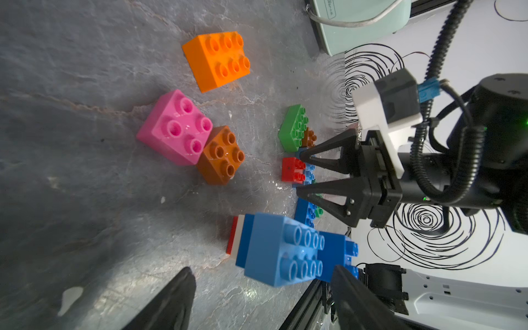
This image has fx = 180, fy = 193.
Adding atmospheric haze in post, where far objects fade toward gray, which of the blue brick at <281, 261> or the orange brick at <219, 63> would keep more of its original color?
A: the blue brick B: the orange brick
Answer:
A
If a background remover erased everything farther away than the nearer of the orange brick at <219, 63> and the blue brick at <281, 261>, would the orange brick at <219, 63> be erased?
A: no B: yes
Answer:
B
